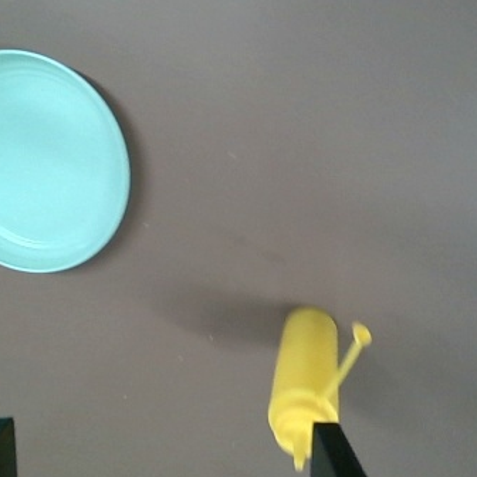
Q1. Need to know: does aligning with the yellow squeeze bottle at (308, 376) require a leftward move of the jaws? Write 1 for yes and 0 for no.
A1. 0

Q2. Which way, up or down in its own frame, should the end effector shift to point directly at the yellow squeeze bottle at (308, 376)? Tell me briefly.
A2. Move the gripper down.

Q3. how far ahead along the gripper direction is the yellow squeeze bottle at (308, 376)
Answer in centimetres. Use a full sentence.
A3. Projected onto the approach axis, the distance from the fingertips to the yellow squeeze bottle at (308, 376) comes to 22.8 centimetres.

